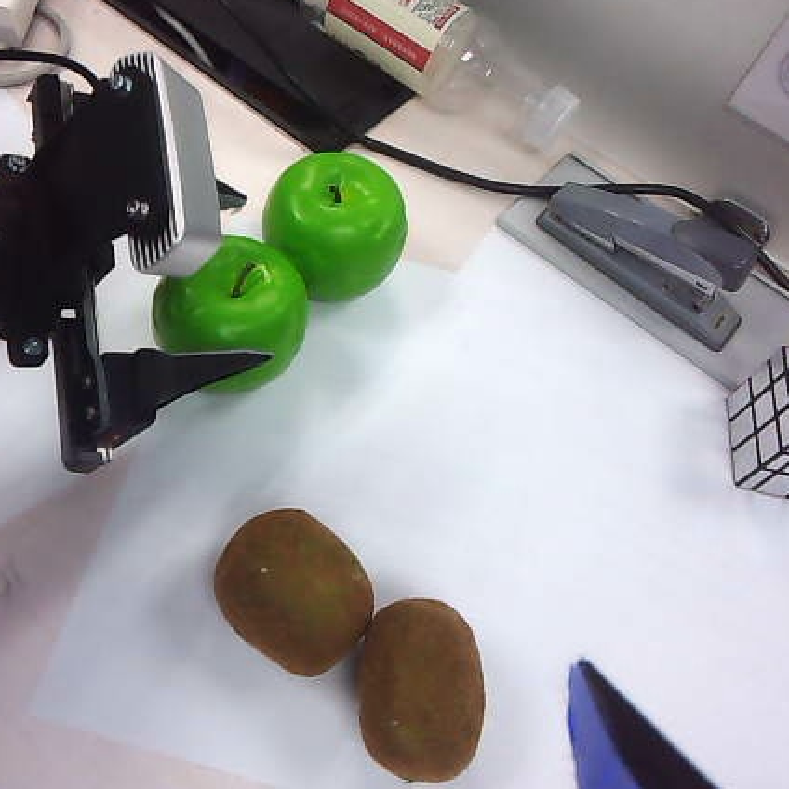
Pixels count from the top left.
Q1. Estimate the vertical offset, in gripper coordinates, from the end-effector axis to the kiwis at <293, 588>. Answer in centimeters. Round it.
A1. For the arm to point straight at the kiwis at <293, 588>, its up/down shift in the gripper's own frame is 19 centimeters down.

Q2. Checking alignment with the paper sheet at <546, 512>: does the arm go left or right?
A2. Looks like right.

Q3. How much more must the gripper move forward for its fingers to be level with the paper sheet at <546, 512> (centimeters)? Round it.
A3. Still 27 centimeters.

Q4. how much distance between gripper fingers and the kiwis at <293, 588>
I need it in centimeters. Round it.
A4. 27 centimeters, roughly.

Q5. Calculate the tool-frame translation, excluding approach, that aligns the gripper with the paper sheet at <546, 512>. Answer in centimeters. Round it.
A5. It's 12 centimeters to the right and 23 centimeters down in the gripper's frame.

